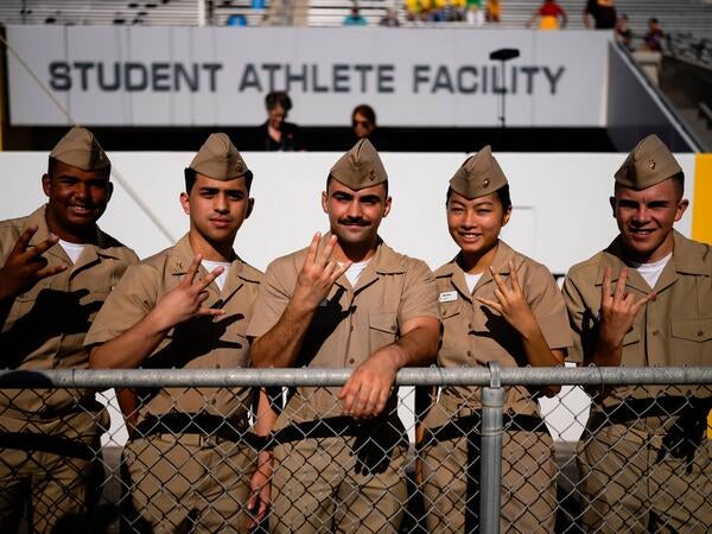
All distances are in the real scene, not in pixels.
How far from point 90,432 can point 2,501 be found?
1.35 ft

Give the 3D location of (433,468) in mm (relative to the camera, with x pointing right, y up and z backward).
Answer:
(326, -845, -2865)

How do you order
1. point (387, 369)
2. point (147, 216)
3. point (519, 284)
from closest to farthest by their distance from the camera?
point (387, 369) → point (519, 284) → point (147, 216)

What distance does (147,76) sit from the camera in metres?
11.8

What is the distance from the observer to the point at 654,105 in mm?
11102

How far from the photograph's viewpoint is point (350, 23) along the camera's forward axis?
12.9 meters

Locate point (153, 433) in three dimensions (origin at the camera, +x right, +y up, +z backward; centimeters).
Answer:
(-81, -67, -272)

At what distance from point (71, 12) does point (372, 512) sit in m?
12.8

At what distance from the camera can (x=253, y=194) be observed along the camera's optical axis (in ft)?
16.8

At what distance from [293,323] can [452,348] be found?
2.62ft

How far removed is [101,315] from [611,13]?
1257cm

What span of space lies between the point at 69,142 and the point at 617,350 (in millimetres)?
2468

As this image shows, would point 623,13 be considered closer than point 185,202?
No

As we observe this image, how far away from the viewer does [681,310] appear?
114 inches

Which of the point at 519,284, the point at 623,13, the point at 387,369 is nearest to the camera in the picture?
the point at 387,369

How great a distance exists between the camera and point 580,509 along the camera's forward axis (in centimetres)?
319

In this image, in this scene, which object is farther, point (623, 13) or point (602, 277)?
point (623, 13)

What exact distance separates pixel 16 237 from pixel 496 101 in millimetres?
10445

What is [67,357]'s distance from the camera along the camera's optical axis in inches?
115

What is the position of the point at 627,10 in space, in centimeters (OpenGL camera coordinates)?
(600, 569, -1510)

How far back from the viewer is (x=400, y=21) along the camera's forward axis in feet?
44.6

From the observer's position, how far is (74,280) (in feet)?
9.84
